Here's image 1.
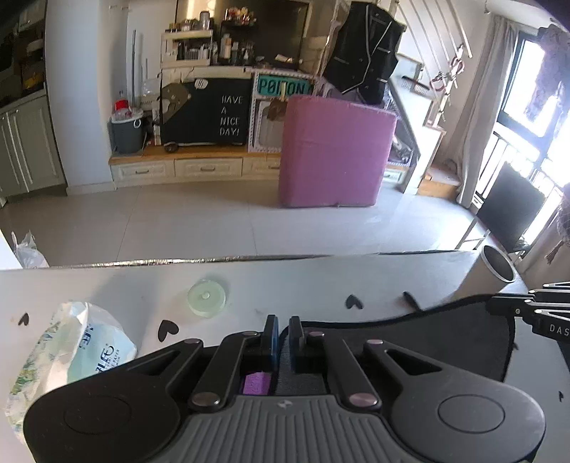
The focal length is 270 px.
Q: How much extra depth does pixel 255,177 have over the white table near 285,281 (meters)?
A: 1.47 m
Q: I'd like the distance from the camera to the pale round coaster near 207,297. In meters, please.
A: 0.33 m
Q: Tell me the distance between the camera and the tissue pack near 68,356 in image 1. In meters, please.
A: 0.17 m
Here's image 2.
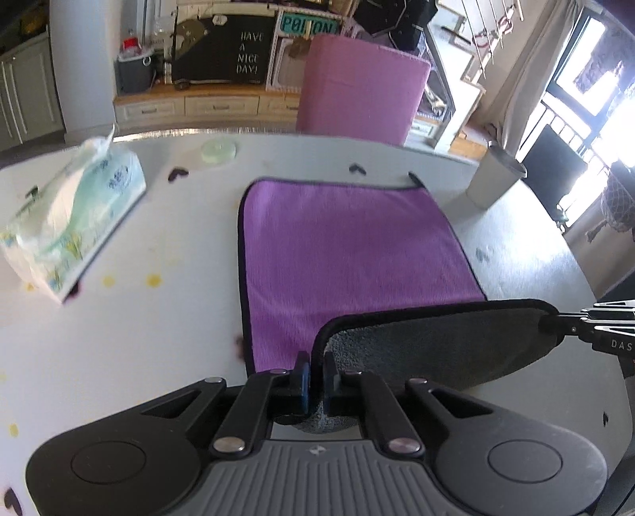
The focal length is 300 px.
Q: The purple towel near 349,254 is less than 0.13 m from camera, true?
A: no
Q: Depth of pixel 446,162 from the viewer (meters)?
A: 0.51 m
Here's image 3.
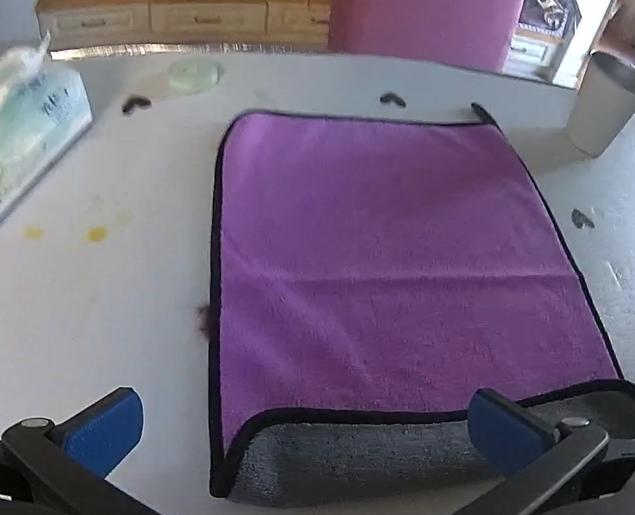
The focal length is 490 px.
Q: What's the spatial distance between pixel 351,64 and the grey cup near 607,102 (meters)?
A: 0.28 m
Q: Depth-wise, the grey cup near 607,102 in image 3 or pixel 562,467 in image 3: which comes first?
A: pixel 562,467 in image 3
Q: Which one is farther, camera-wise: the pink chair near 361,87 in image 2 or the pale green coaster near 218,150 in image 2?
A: the pink chair
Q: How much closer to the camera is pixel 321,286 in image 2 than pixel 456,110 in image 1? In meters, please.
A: 1.74 m
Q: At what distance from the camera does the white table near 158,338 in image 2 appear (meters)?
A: 0.23 m
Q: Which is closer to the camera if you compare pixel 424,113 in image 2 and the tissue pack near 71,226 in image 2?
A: the tissue pack near 71,226 in image 2
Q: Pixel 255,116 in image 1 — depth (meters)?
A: 1.52 m
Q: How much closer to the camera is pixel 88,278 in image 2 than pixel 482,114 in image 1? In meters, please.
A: 1.57 m
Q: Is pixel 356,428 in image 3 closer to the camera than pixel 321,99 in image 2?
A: yes
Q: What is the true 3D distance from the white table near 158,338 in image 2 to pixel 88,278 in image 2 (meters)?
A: 0.11 m
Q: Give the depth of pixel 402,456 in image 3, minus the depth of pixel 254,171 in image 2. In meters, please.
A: -0.11 m
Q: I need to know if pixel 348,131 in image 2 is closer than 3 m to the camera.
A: yes
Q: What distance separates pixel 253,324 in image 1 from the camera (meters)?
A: 0.32 m
